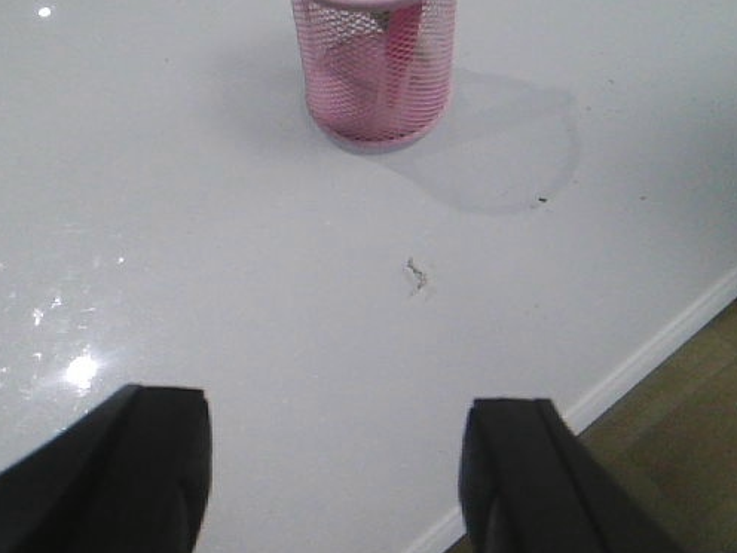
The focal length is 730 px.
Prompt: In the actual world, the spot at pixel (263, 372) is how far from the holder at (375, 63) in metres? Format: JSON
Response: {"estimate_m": 0.152}

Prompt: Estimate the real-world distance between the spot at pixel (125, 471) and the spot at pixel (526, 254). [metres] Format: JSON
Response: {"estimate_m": 0.287}

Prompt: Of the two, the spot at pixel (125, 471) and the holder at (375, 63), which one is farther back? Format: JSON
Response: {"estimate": "holder at (375, 63)"}

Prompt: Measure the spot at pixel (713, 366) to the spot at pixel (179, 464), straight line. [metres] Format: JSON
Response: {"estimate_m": 1.048}

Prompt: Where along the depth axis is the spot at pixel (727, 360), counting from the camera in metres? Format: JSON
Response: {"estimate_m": 1.017}

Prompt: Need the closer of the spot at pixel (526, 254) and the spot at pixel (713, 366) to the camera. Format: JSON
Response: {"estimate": "spot at pixel (526, 254)"}

